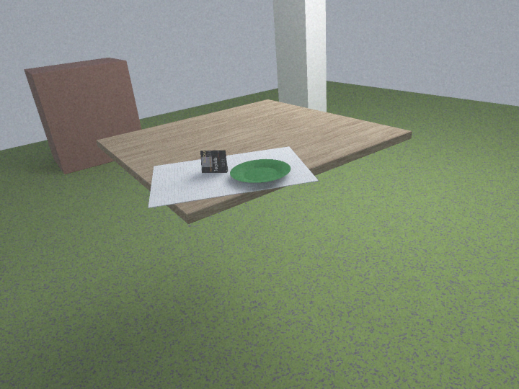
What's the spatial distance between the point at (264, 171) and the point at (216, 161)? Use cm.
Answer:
14.1 cm
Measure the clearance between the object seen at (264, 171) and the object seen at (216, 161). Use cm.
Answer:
2.0 cm
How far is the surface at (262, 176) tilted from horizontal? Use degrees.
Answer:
5°
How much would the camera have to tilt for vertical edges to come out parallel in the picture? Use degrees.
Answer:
26°
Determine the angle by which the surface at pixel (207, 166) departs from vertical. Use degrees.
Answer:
14°
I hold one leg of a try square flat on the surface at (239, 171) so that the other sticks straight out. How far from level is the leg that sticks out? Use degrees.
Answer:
72°
